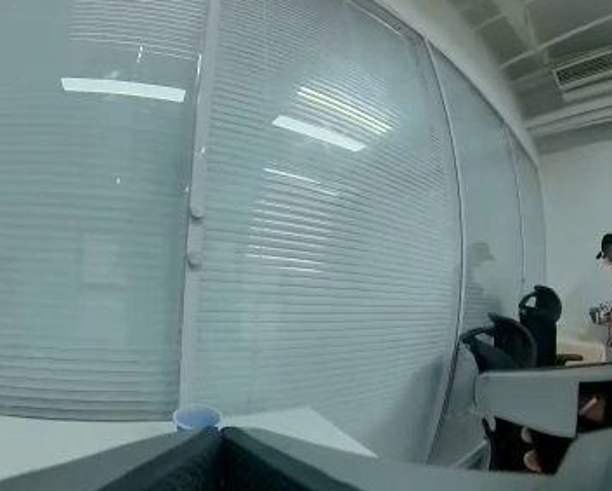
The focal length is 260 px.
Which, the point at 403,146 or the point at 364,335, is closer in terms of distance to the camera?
the point at 364,335

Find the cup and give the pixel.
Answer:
(196, 420)

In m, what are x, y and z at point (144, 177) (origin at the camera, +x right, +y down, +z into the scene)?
(-0.307, -0.148, 0.453)

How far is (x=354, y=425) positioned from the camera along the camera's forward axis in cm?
72.9

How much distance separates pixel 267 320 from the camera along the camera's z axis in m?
0.585

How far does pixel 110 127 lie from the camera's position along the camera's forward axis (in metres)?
0.421

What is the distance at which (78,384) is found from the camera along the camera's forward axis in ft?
1.058

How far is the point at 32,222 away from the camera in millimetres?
313

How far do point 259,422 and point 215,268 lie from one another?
33.2 centimetres

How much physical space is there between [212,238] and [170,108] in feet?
1.003

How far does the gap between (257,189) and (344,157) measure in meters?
0.305

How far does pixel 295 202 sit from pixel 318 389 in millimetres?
494

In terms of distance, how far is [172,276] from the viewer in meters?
0.465

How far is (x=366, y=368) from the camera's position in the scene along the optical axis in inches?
30.07

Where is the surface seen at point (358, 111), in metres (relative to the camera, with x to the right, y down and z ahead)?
(0.178, -0.419, 0.838)

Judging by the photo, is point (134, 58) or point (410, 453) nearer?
point (134, 58)

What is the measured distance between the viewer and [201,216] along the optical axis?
485 millimetres

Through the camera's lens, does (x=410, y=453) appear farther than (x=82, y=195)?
Yes
